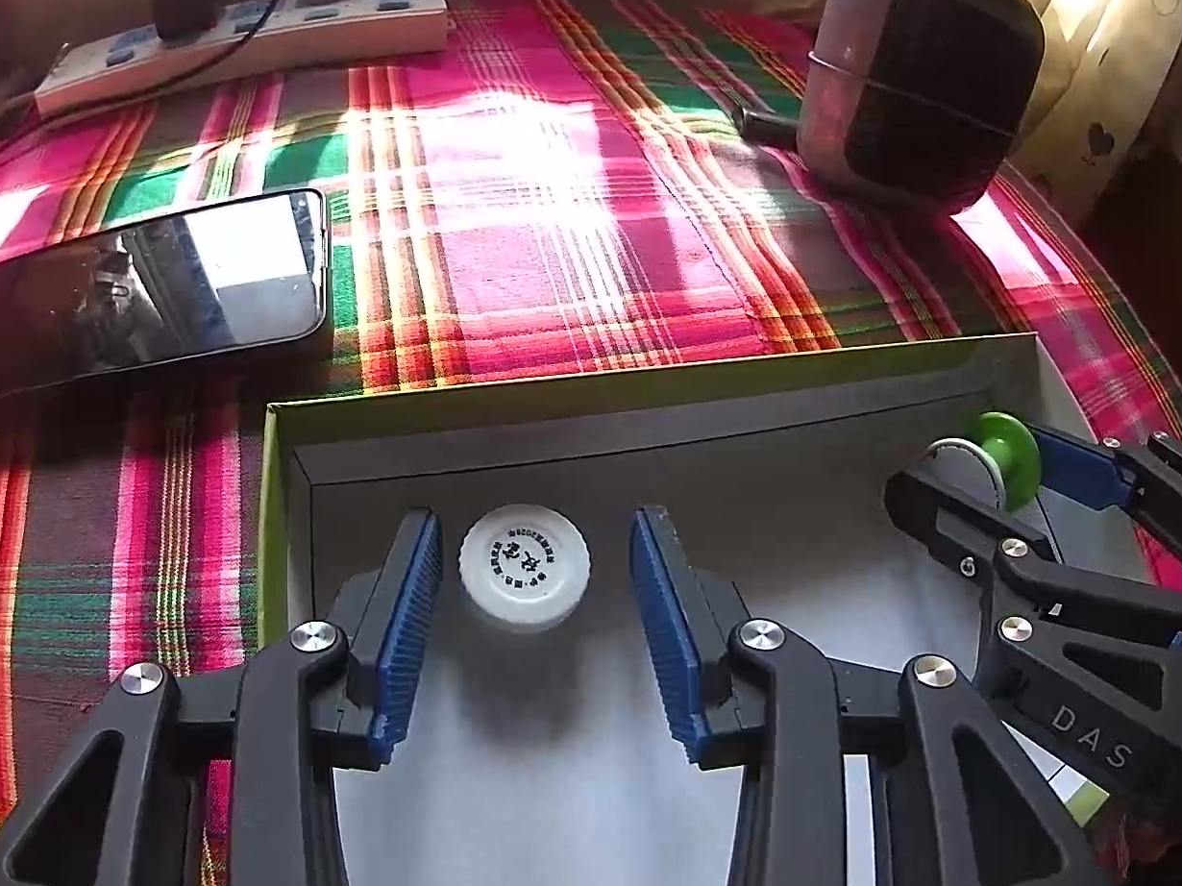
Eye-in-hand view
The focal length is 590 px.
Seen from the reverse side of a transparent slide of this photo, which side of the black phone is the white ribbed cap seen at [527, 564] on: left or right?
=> left
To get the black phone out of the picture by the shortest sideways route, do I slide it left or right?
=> left
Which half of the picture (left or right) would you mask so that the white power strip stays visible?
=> right
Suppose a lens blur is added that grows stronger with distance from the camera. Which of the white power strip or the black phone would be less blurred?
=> the black phone
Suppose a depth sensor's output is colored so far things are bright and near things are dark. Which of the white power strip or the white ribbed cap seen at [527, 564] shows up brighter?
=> the white power strip
